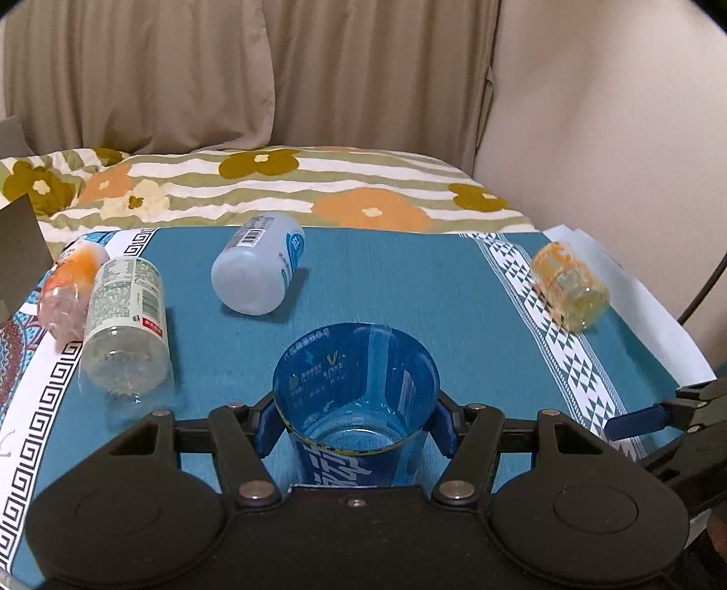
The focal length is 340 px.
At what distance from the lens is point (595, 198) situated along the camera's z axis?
662 mm

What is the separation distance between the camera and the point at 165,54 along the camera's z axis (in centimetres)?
87.4

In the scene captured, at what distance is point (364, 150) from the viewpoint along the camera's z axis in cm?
118.0

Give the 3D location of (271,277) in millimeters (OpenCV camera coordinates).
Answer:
(-61, -27, 234)

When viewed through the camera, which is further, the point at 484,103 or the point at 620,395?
the point at 484,103

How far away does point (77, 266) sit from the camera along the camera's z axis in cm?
20.7

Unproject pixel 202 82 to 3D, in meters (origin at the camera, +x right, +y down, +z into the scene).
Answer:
(-0.601, -0.911, 0.991)

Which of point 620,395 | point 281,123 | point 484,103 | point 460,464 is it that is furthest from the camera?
point 281,123

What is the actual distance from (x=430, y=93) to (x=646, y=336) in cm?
125.9

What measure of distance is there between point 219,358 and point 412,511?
0.682 ft

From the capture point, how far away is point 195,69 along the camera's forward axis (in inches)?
37.39

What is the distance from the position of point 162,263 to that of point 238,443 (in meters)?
0.290

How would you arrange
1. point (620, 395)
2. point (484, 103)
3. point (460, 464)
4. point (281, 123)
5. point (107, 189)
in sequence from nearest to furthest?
point (460, 464) < point (620, 395) < point (107, 189) < point (484, 103) < point (281, 123)

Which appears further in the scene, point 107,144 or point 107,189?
point 107,144

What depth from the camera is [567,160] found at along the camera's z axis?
28.80 inches

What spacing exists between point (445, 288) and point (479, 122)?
1.105m

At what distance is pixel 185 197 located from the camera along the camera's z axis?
2.770 feet

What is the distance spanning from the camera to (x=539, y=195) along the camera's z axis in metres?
0.874

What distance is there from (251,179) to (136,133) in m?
0.836

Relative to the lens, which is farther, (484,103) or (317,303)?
(484,103)

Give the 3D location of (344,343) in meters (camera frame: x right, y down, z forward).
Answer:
(-0.006, 0.013, 0.155)

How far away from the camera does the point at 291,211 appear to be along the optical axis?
0.788 meters

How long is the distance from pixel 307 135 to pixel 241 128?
0.270m
